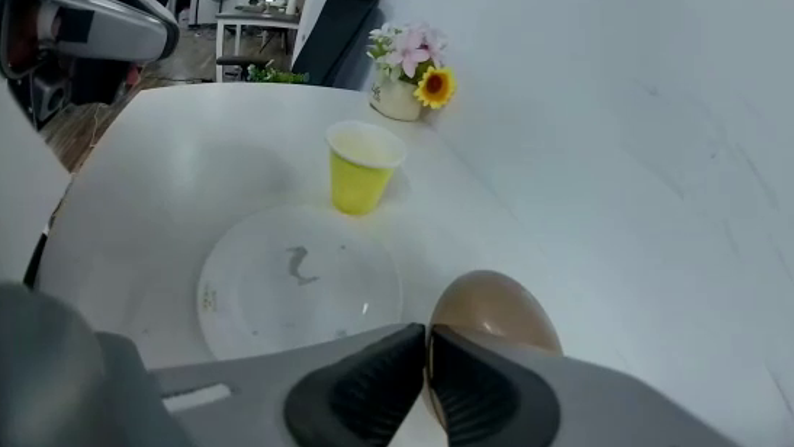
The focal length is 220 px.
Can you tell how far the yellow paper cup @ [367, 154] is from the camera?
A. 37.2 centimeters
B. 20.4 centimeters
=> B.
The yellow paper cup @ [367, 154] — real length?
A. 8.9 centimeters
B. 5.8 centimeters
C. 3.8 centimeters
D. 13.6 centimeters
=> A.
